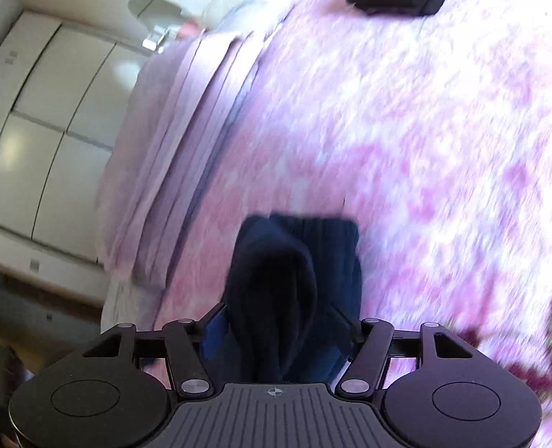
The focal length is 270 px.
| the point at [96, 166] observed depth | 1.78 m. |
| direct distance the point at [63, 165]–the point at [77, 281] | 1.00 m. |
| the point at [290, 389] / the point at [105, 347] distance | 0.06 m. |
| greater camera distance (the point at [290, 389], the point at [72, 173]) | The point at [72, 173]. |
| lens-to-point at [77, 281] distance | 1.82 m. |
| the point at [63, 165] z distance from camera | 1.65 m. |
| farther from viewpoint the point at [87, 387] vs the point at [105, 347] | The point at [105, 347]. |
